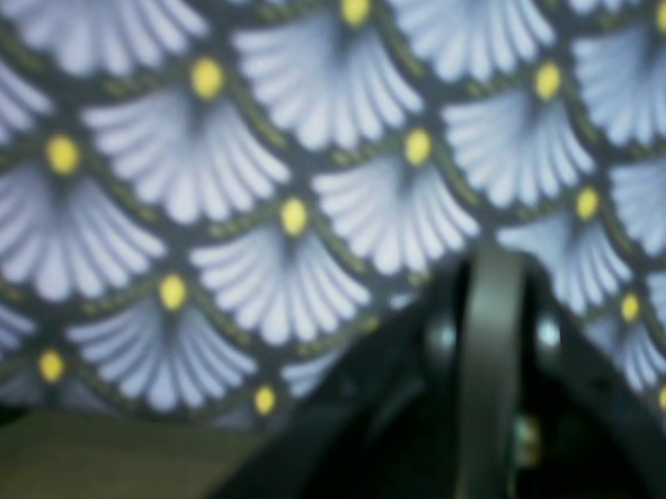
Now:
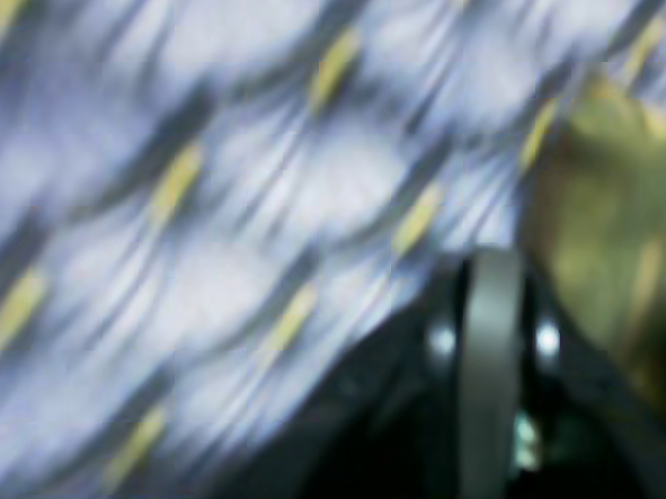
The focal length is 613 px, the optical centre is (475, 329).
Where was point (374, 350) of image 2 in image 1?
on the gripper
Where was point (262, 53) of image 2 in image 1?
out of view
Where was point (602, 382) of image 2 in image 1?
on the gripper
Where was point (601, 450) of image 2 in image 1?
on the gripper
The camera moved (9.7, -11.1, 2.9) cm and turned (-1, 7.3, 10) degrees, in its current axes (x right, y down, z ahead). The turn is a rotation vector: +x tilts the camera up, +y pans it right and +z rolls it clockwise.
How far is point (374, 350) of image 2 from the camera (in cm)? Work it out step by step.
Match in image 1: it moves with the camera, so can't triangulate
Depth ~ 9.6 cm
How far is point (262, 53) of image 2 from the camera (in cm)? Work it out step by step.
Match in image 1: out of view, so can't triangulate
Depth ~ 8.8 cm
